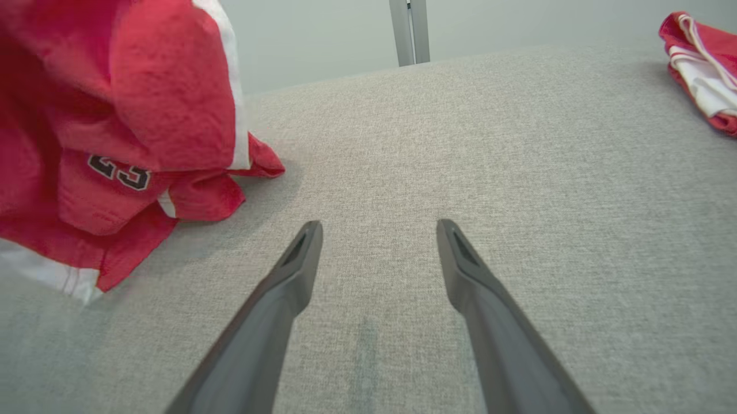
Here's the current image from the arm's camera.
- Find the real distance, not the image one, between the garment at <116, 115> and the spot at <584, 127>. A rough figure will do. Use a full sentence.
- The Euclidean distance from the garment at <116, 115> to the spot at <584, 127> measures 0.30 m.
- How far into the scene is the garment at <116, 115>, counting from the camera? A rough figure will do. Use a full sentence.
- The depth of the garment at <116, 115> is 0.15 m.
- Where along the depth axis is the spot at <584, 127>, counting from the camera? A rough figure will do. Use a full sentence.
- The distance between the lens and the spot at <584, 127> is 0.20 m.
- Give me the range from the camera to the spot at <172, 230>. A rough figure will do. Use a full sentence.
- The estimated depth of the spot at <172, 230> from the camera is 0.23 m.
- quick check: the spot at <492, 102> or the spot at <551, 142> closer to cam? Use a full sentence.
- Out of the spot at <492, 102> and the spot at <551, 142>, closest to the camera is the spot at <551, 142>.
